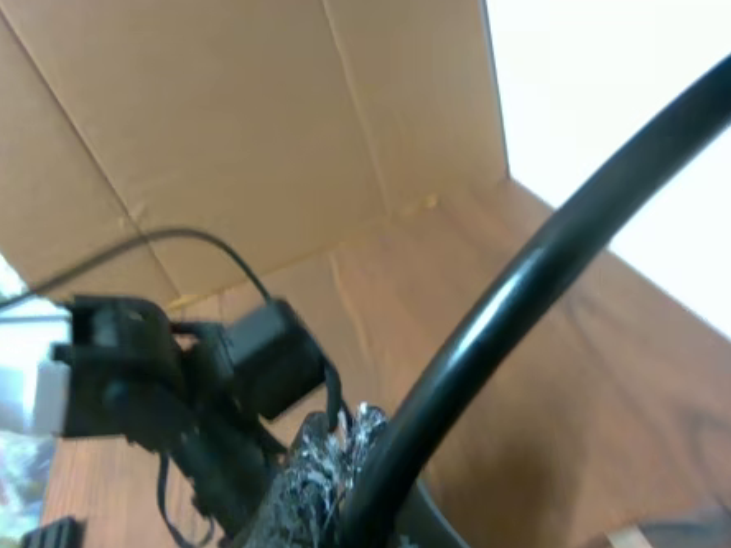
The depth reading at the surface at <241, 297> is 0.876 m.
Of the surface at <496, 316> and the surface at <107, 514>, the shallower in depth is the surface at <496, 316>.
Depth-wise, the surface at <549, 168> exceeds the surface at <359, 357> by 0.108 m.
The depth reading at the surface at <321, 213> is 0.896 m.
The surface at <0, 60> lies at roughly 0.661 m from the camera.
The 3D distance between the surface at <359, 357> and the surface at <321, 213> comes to 0.299 m.
